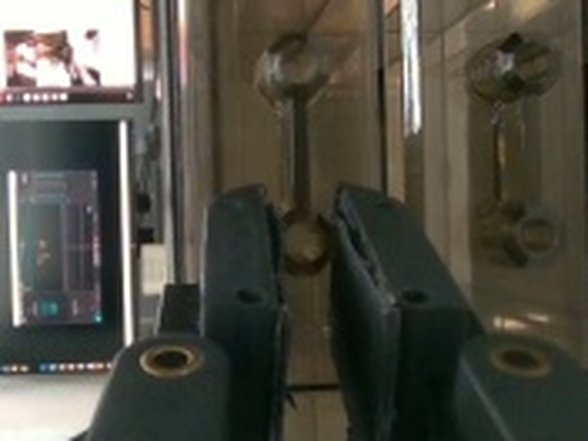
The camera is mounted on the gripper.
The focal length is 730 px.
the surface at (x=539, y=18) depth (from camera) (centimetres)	9.7
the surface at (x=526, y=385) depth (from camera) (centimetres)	7.2
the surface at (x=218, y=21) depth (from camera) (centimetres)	9.9
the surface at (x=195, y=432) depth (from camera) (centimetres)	6.2
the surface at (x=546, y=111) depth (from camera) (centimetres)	9.6
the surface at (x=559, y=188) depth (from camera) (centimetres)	9.8
